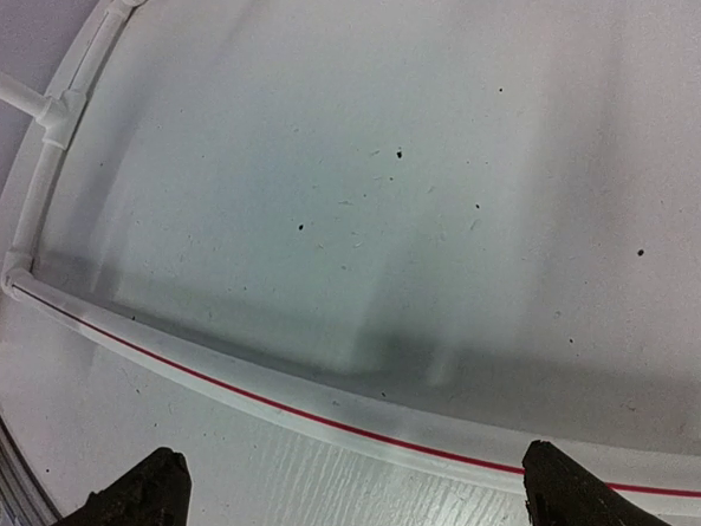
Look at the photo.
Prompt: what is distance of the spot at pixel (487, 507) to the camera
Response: about 15.1 cm

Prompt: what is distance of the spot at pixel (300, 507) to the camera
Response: about 18.5 cm

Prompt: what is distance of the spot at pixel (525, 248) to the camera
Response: about 17.2 cm

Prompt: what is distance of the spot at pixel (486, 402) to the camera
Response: about 16.3 cm

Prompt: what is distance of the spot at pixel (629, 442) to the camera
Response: about 13.3 cm

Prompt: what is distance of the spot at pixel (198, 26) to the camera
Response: about 32.4 cm

